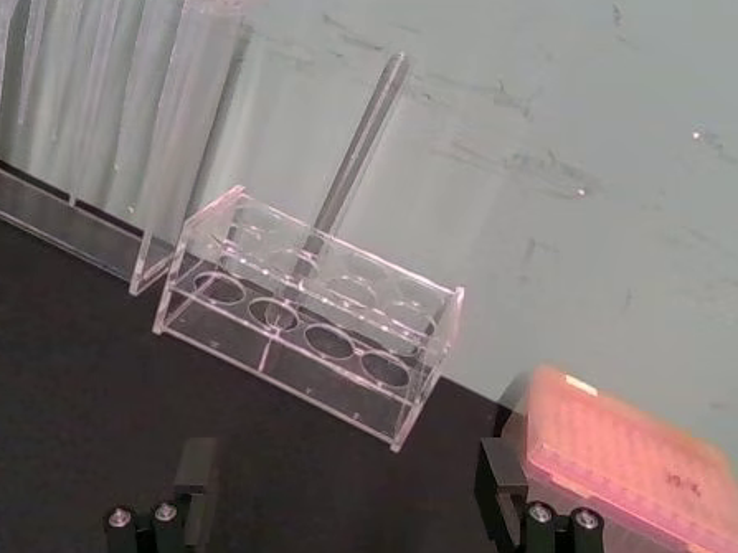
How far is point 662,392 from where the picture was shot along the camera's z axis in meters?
0.417

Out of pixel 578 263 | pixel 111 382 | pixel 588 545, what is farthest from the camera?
pixel 578 263

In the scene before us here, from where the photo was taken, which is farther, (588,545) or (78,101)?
(78,101)

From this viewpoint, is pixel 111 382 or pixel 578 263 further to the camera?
pixel 578 263

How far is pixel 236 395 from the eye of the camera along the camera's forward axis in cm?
34.6

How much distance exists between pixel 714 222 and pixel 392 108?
189 mm

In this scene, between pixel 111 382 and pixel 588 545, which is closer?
pixel 588 545

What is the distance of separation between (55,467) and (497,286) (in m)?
0.267

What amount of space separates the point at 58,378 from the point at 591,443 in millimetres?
272

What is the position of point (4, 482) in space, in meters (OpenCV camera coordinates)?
(-0.145, 0.083, 0.250)

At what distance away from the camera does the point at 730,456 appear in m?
0.424

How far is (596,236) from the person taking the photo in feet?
1.268

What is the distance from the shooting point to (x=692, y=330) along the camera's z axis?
0.397 meters

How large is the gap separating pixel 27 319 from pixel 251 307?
13.0 centimetres

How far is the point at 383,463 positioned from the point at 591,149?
0.206m

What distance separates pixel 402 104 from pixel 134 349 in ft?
0.673

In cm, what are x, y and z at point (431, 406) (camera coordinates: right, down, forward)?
(3.8, 8.0, 41.0)

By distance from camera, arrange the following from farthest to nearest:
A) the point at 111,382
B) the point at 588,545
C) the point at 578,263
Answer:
1. the point at 578,263
2. the point at 111,382
3. the point at 588,545

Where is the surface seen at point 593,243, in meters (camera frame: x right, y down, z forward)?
(0.130, -0.020, 0.388)

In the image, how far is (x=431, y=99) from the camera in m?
0.375

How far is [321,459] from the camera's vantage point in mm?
333

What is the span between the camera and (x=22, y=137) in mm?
444

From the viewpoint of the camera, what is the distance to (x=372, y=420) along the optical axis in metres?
0.369
